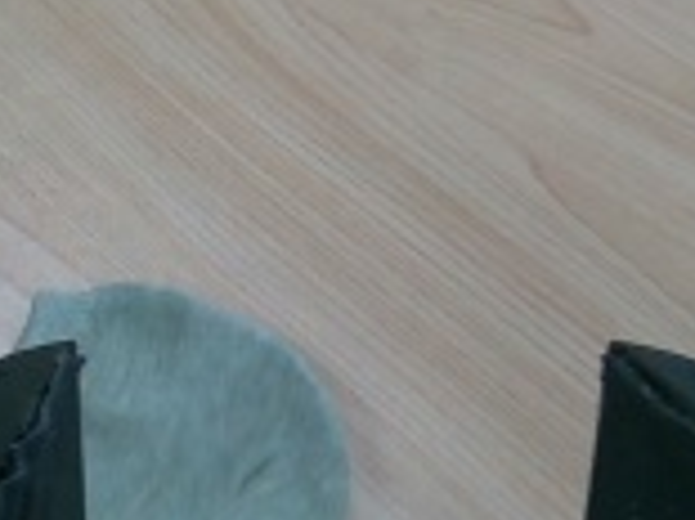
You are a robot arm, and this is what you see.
In the real scene, the spot at pixel column 181, row 20 and the larger sock at column 208, row 463 are separated by 13.1 centimetres, point to point.
distance from the spot at pixel column 351, row 396 to the spot at pixel column 571, row 437 is roughly 4.5 centimetres
Of the spot at pixel column 513, row 504 and the spot at pixel column 181, row 20, the one farther from the camera is the spot at pixel column 181, row 20.
In the real scene, the spot at pixel column 217, row 495 and the spot at pixel column 513, row 504 are separated by 5.8 centimetres, point to point.
From the lens, the larger sock at column 208, row 463 is about 18.9 centimetres away.
The range from the camera to the spot at pixel column 351, row 396 is 20.2 centimetres.
The spot at pixel column 437, row 199 and the spot at pixel column 437, row 60 sit about 4.8 centimetres from each other.
